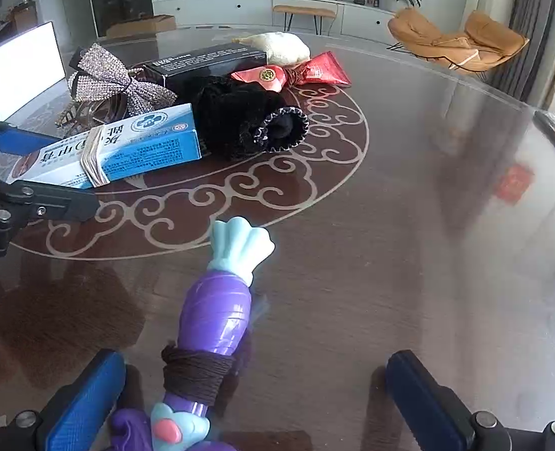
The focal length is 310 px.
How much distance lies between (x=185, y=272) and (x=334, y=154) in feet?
0.422

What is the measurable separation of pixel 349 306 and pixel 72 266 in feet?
0.453

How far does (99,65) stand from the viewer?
0.172 meters

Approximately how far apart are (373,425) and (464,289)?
8.6 centimetres

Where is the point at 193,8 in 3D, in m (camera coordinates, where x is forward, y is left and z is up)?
(2.366, 0.734, 2.122)

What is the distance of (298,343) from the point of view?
0.117 metres

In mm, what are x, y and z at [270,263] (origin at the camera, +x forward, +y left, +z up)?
(142, 3, -17)

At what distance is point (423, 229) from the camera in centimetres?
16.5

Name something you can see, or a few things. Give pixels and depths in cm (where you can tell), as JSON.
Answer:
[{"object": "purple toy wand", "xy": [199, 371], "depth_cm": 8.3}, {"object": "white sheet", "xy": [7, 64]}]

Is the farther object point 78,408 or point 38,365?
point 38,365

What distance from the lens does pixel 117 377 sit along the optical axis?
3.67 inches

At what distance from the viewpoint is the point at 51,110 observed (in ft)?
0.886

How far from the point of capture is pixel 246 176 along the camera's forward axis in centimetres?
18.4

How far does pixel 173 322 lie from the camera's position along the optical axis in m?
0.119

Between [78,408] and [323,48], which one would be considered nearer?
[78,408]

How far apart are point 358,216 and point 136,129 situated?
138 millimetres

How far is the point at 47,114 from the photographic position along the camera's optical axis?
26.5 cm

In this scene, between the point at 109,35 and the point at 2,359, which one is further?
the point at 109,35
